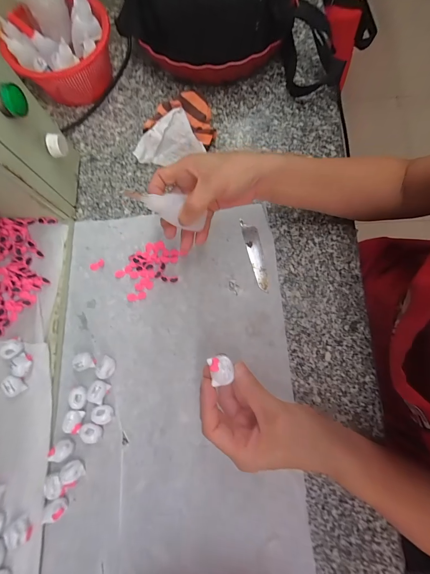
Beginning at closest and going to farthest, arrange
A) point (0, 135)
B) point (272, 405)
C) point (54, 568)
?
1. point (272, 405)
2. point (0, 135)
3. point (54, 568)

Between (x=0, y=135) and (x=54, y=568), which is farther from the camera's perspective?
(x=54, y=568)

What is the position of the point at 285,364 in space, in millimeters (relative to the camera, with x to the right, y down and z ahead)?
(88, 97, 346)

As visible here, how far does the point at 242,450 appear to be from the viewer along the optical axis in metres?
0.23

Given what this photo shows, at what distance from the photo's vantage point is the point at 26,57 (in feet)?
1.24

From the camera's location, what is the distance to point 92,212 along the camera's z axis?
40.1cm

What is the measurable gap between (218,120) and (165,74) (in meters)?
0.13

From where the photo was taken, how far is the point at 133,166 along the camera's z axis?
41.4cm

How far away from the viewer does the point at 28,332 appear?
34.2 cm

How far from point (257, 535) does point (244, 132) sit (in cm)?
52.6

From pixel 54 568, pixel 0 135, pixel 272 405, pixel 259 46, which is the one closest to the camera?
pixel 272 405

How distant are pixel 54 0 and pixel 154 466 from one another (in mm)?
613

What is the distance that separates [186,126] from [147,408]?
37.9 cm

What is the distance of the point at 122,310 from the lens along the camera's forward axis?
36.5 cm

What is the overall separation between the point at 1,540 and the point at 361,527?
38.9cm

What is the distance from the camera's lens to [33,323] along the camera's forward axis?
345mm

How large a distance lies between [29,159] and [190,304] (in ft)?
0.81

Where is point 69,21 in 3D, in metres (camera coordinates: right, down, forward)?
(-0.216, -0.393, 0.409)

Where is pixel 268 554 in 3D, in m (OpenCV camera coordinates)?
(0.060, 0.297, 0.307)

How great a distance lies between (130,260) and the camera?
37.4 cm

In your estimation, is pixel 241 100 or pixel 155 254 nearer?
pixel 155 254

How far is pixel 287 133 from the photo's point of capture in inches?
16.35

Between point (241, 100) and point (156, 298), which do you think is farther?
point (241, 100)
